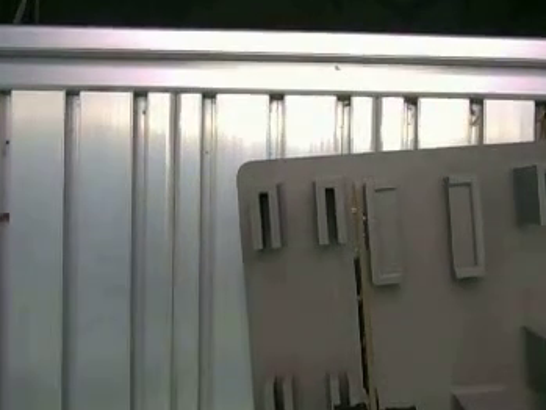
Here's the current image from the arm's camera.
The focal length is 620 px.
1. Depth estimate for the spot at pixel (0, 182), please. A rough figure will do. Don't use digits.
three hundred eighty-four millimetres
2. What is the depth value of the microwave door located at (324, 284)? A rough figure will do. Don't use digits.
microwave door not found
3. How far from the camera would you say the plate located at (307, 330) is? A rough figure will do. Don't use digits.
three hundred sixty millimetres
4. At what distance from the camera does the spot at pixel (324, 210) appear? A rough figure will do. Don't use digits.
three hundred thirty-nine millimetres
